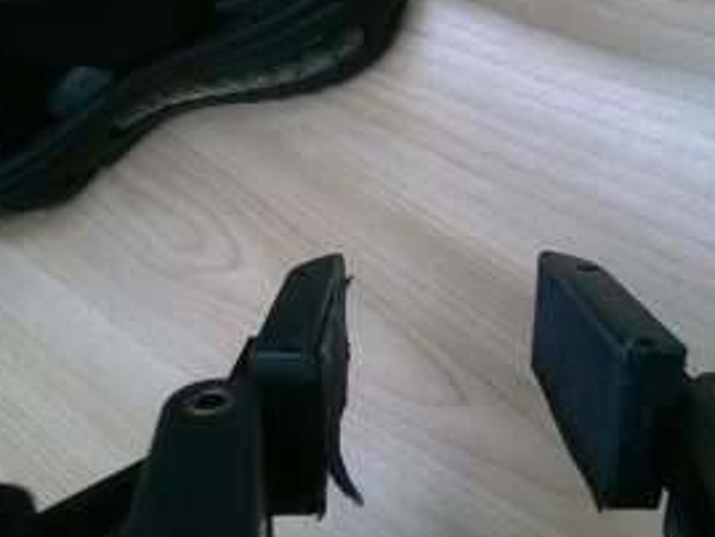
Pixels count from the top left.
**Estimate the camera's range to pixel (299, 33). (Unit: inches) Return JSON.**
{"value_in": 5.9}

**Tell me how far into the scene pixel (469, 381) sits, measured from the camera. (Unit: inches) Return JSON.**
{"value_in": 5.9}

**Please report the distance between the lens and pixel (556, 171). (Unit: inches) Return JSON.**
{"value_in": 5.9}

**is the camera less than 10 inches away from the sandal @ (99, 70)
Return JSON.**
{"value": true}

